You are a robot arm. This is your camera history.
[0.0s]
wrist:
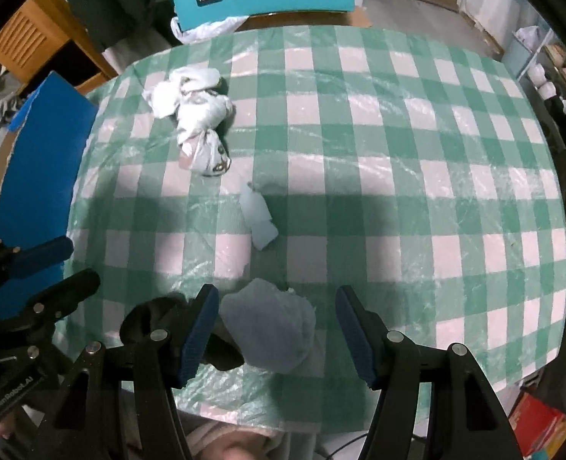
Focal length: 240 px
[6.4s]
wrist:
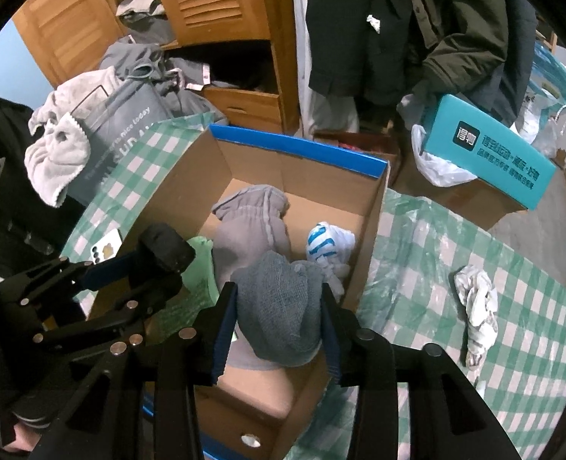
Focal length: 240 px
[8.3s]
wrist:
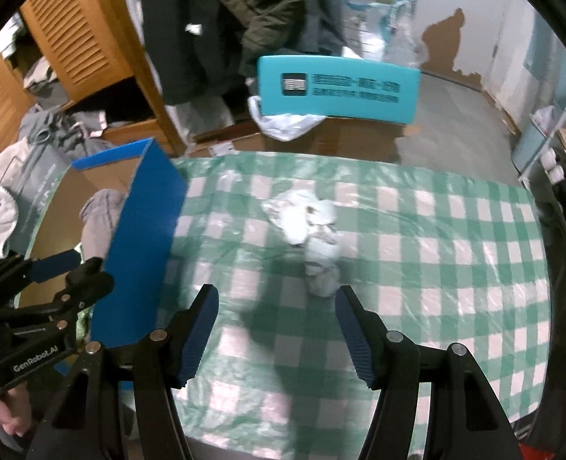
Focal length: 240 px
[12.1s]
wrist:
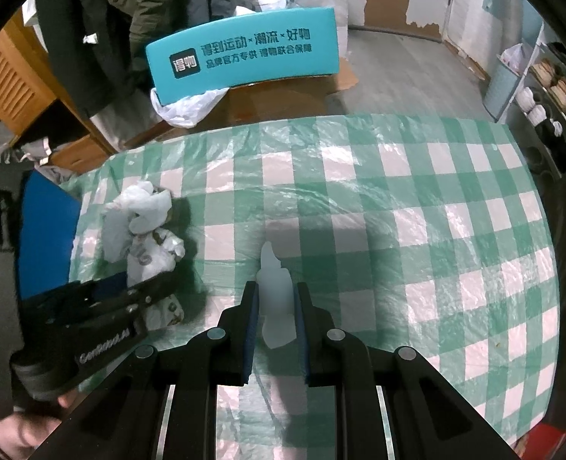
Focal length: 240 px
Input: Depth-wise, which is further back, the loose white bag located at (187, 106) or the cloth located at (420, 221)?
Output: the loose white bag
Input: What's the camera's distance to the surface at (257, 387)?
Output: ~16.5 cm
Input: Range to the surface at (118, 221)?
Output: ~16.7 cm
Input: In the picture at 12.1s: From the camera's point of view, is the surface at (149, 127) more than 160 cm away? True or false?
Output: false
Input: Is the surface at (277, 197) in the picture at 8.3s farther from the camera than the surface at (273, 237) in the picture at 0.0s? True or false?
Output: true
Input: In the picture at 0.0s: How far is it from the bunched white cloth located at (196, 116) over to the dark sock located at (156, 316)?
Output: ~15.4 cm
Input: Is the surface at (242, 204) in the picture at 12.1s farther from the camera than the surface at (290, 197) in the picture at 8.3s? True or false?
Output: false
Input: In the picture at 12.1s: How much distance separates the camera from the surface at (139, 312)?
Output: ~10.5 cm
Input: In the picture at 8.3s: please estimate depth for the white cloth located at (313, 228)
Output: ~26.3 cm
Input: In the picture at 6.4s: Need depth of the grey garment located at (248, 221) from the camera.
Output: ~26.1 cm
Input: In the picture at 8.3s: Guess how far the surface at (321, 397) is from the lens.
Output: ~20.8 cm
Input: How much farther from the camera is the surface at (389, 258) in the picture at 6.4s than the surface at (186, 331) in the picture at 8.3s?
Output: 19.2 cm
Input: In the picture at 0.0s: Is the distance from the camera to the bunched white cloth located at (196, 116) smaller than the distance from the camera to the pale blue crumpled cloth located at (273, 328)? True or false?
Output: false
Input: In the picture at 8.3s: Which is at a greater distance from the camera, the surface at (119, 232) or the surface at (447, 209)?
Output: the surface at (447, 209)
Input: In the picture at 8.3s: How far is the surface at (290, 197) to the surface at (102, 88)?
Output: ~83.4 cm
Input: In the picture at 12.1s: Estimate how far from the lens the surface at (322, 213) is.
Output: ~21.0 cm
